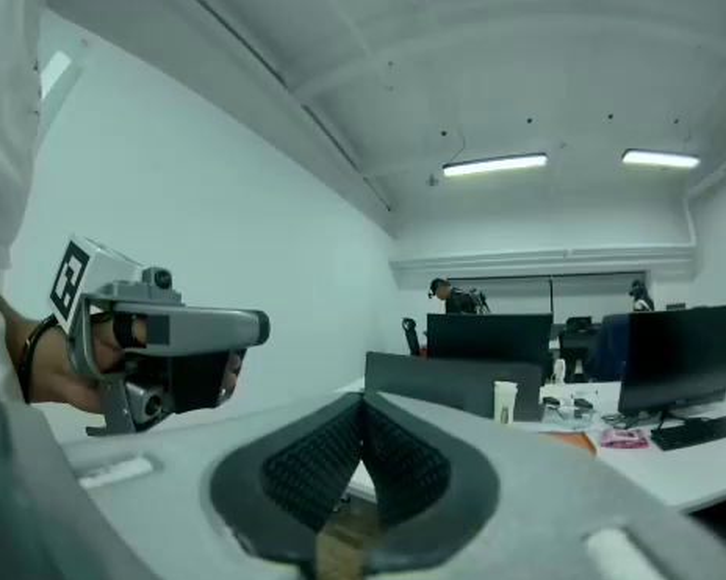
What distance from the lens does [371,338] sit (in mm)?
3110

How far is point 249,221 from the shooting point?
1.527m

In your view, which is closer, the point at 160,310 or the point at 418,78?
the point at 160,310

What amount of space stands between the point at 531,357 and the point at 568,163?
3470mm

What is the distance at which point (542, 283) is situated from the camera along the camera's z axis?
3.633 metres

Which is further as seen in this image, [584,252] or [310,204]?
[584,252]

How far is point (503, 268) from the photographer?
11.478ft

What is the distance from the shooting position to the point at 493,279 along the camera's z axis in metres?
4.033

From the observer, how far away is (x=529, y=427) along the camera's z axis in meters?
0.808

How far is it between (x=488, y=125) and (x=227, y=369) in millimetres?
3497

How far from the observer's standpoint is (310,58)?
171.6 cm

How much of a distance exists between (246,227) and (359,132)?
87.58 inches

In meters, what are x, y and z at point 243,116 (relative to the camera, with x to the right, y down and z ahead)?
(-1.036, -1.458, 1.574)

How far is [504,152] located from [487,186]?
1.006 metres

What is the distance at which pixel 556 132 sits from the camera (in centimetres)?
214.3

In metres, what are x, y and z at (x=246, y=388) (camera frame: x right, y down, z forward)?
(-0.770, 0.664, 1.435)

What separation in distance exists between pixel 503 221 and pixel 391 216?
2.067m

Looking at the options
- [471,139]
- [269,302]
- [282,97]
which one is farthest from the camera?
[471,139]

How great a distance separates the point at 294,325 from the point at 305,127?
85.25 inches

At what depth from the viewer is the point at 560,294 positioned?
3.459m

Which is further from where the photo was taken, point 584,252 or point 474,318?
point 584,252

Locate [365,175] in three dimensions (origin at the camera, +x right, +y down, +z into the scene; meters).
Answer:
(0.032, -1.739, 3.333)

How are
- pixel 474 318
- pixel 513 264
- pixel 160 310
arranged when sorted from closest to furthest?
pixel 160 310 < pixel 474 318 < pixel 513 264
